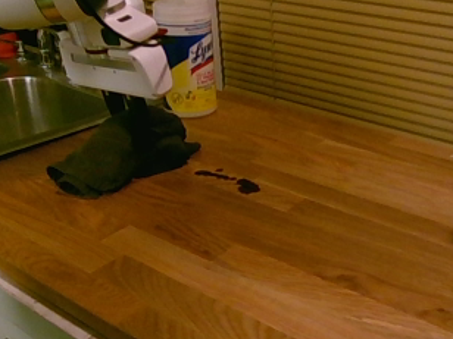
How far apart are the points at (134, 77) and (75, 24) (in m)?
0.10
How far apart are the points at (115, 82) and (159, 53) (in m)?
0.10
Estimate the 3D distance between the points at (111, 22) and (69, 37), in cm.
12.3
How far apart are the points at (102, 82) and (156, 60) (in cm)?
12.3
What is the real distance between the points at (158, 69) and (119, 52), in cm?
5.4
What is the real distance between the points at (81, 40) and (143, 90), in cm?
10.2
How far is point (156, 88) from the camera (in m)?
0.80
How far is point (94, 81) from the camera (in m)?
0.87
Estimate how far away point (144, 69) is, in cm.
78.3
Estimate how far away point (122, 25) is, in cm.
77.0
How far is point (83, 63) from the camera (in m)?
0.86
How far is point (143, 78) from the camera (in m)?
0.80
